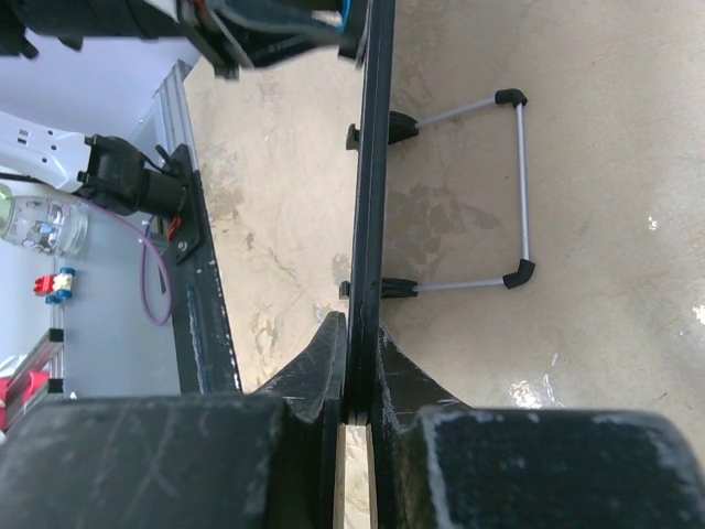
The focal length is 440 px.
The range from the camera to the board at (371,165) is 0.10 m.
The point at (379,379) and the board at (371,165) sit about 0.05 m from each other.
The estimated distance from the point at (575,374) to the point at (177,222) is 0.57 m.
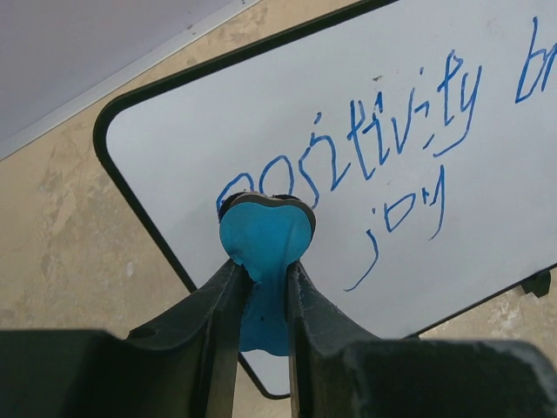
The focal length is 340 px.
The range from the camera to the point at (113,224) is 0.39 m.
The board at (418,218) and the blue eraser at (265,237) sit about 0.17 m from each other.
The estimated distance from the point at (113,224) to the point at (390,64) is 0.34 m.
